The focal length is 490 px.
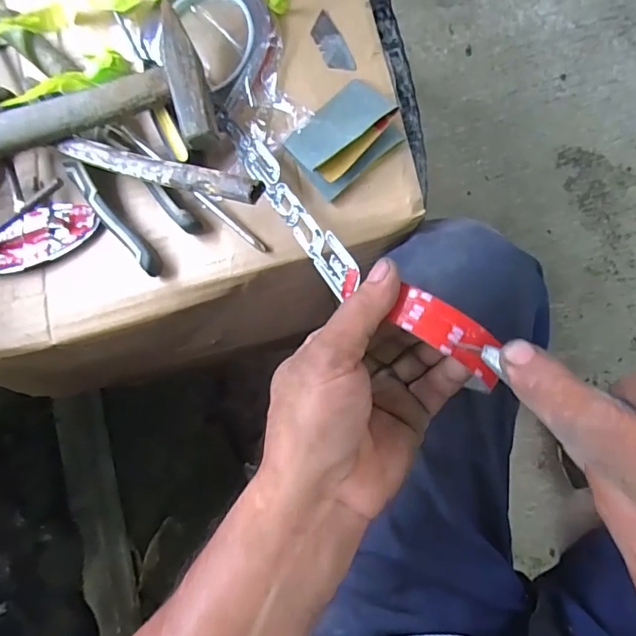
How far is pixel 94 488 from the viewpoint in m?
0.76

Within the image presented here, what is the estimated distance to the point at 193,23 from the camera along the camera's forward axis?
0.39 metres

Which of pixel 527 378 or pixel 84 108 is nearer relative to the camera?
pixel 527 378

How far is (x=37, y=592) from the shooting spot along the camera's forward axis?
656 millimetres

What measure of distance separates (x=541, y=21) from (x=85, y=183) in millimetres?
807

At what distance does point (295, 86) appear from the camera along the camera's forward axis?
1.182ft

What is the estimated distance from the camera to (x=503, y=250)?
0.32 m

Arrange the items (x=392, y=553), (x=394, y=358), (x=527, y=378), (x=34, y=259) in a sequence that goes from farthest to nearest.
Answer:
1. (x=34, y=259)
2. (x=392, y=553)
3. (x=394, y=358)
4. (x=527, y=378)

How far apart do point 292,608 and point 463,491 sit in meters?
0.16

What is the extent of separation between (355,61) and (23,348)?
0.33m

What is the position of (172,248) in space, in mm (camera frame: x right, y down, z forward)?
(-107, -51, 365)

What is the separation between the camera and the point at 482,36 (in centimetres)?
82.2

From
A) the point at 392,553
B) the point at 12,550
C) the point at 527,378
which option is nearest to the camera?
the point at 527,378

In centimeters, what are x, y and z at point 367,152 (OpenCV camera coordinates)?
(3.4, -11.3, 33.6)

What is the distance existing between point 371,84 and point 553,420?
27.4cm

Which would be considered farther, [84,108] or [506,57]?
[506,57]

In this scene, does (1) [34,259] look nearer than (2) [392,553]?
No

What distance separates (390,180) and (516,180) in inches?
21.17

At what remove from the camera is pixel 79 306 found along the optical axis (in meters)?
0.37

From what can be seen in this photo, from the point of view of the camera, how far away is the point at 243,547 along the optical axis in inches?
8.78

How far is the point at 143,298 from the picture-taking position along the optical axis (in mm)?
363

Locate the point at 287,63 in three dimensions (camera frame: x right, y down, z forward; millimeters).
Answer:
(-22, -189, 366)

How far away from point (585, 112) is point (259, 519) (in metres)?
0.84
